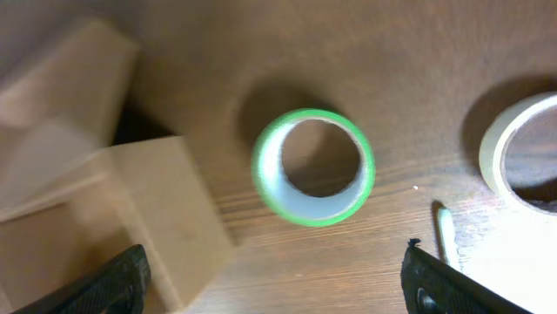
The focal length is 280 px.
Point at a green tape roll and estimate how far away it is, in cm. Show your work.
Pixel: (310, 210)
Edge pixels: (313, 109), (313, 226)
Span in the image = 226 - 109 = 117 px
Real span: about 8.9 cm
Distance = focal length * real span / span in the image = 280 * 8.9 / 117 = 21.3 cm
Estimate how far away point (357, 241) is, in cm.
26.3
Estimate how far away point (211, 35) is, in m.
0.264
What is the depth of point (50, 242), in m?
0.322
